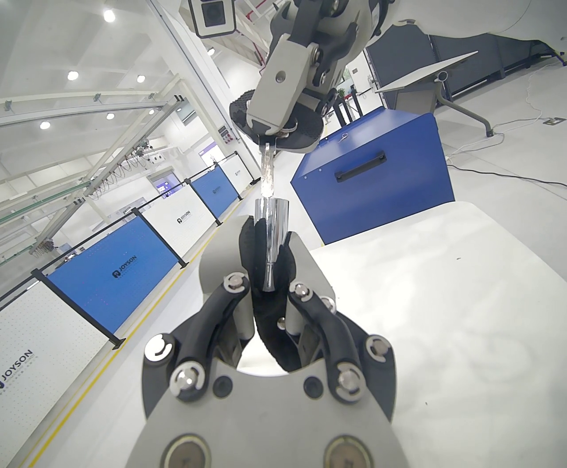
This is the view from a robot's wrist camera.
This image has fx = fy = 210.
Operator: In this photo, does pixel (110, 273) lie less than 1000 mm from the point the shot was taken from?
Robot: No.
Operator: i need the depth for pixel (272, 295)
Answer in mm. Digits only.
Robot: 116
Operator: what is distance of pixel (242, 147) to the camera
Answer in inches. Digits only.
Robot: 234.2
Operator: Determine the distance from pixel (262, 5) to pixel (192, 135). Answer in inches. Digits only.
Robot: 137.0
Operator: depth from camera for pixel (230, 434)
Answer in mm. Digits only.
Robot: 50
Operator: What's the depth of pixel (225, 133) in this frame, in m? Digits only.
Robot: 5.689
